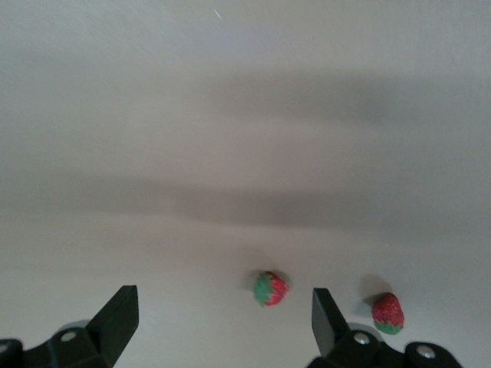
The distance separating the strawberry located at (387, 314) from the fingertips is 22.2 centimetres.
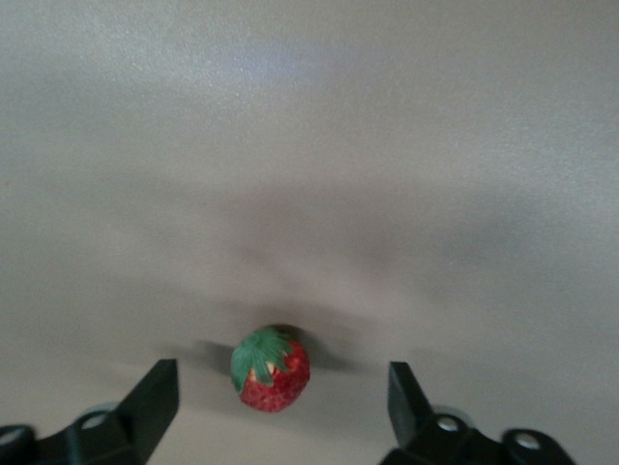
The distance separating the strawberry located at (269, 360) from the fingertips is 2.1 centimetres.
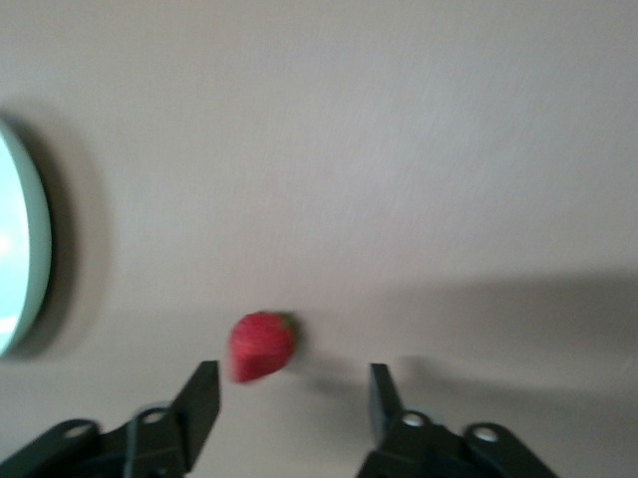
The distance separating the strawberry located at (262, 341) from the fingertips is 2.9 centimetres.
